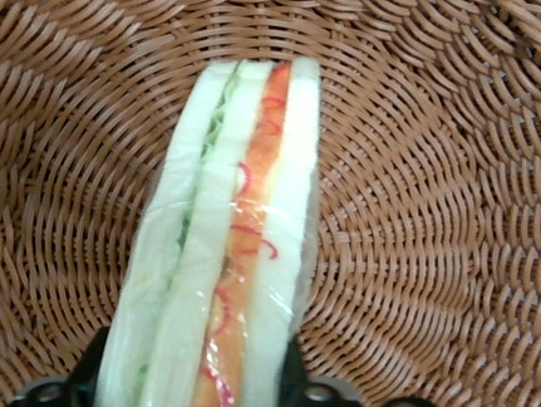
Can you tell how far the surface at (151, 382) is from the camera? 11.9 cm
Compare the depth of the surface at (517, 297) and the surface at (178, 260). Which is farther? the surface at (517, 297)
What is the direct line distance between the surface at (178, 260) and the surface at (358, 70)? 12.9 cm
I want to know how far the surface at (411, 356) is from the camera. 24.6 cm
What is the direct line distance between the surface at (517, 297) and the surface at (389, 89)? 11.0 cm
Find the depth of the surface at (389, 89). 22.3 cm
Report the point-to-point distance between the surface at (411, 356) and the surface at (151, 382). 16.3 cm
